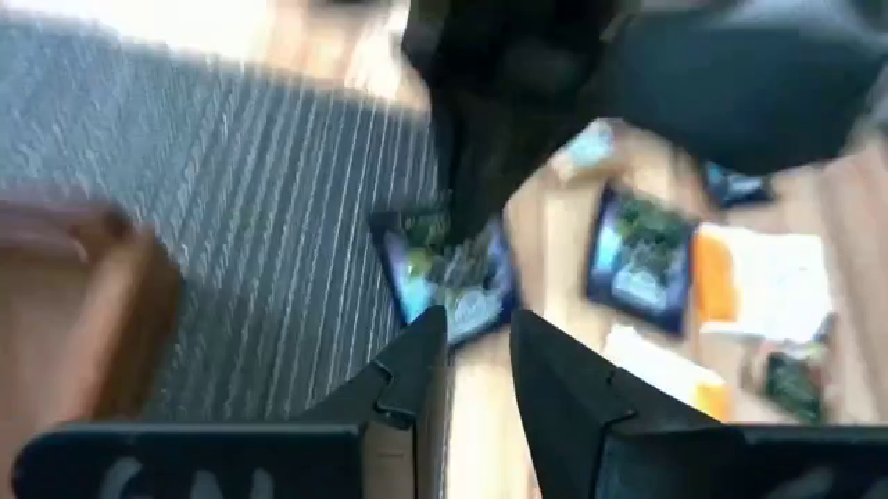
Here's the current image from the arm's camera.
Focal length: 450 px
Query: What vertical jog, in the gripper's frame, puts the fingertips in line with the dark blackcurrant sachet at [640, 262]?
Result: Move the gripper 3.2 cm down.
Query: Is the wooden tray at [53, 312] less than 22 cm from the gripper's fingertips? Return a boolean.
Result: true
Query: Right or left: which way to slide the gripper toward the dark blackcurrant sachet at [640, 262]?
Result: Right.
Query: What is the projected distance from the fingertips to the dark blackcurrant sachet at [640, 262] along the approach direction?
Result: 13.1 cm from the fingertips.
